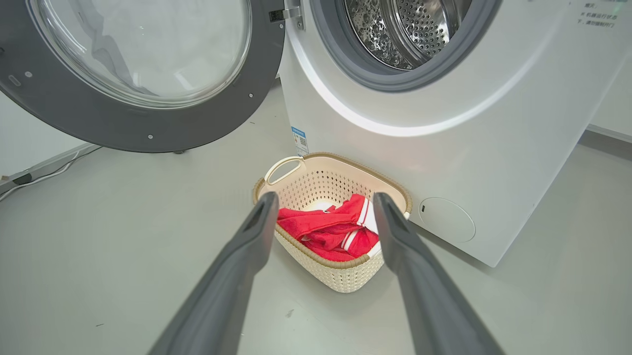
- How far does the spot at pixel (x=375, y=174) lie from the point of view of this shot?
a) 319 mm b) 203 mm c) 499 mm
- c) 499 mm
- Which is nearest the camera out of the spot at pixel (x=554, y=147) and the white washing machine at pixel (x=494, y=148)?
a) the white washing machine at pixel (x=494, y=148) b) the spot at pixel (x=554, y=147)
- b) the spot at pixel (x=554, y=147)
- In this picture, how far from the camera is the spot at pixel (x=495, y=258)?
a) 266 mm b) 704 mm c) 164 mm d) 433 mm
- d) 433 mm
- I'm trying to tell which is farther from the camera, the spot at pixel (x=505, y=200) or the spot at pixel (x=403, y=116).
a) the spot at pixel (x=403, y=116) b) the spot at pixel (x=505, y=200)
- a) the spot at pixel (x=403, y=116)
